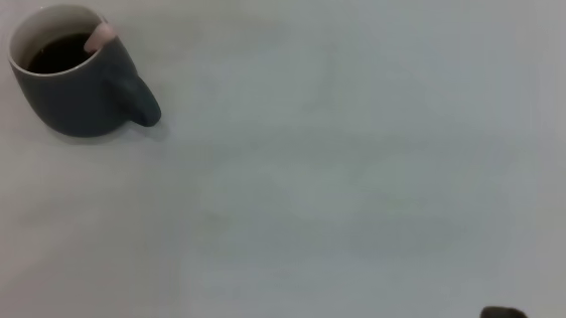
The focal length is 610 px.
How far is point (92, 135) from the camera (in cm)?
56.6
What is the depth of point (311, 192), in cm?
54.3
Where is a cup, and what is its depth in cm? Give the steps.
Position in the image: (76, 98)
Endpoints: (31, 106), (126, 50)
Apparent span = √((126 - 31)² + (106 - 50)²) = 110 px
True span ≈ 9.5 cm
Distance = focal length · true span / apparent span = 610 · 9.5 / 110 = 52.7 cm
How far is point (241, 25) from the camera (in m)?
0.640
